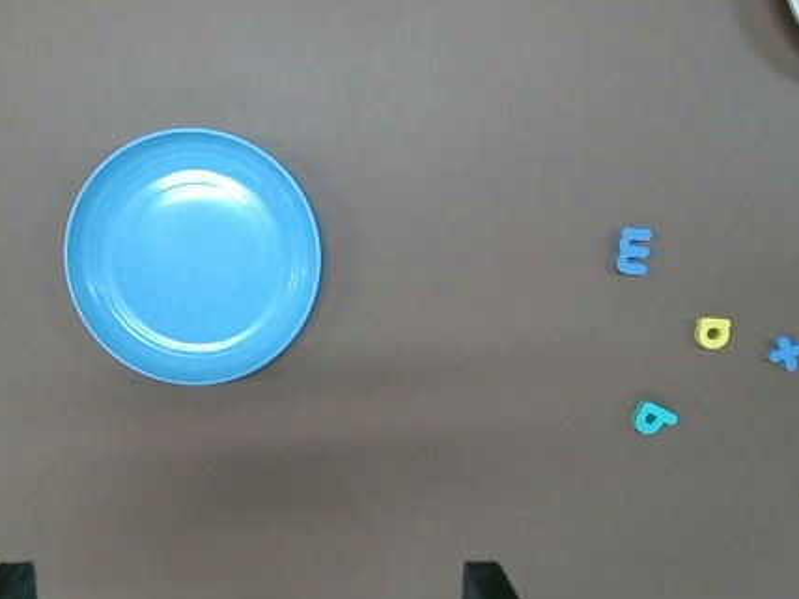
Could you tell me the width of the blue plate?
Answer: 7.7 in.
